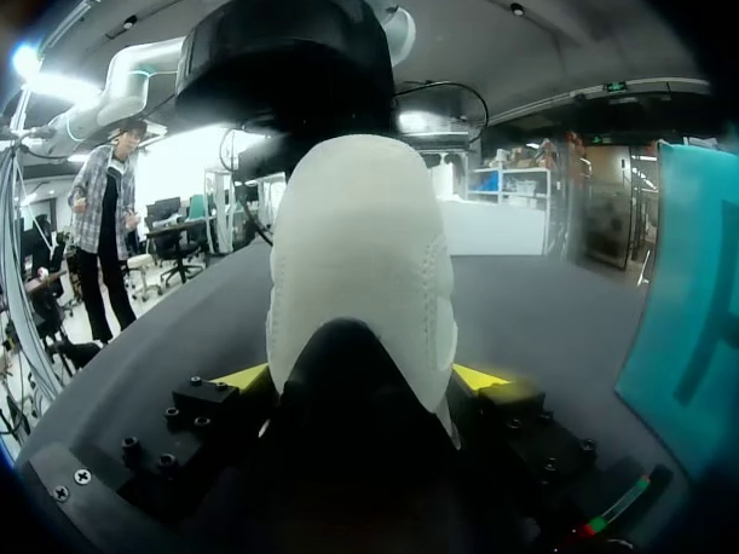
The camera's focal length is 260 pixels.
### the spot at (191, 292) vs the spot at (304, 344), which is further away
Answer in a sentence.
The spot at (191, 292) sits farther back.

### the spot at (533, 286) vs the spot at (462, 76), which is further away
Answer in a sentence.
The spot at (462, 76) sits farther back.

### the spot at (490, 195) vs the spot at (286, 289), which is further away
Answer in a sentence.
The spot at (490, 195) sits farther back.

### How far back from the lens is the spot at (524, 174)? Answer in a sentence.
I'd estimate 119 inches.

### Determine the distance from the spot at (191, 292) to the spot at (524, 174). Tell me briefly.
Estimated: 158 inches.

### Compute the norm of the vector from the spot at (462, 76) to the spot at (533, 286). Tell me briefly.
Looks like 181 inches.

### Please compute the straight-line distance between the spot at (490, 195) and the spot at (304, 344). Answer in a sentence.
I'd say 186 inches.

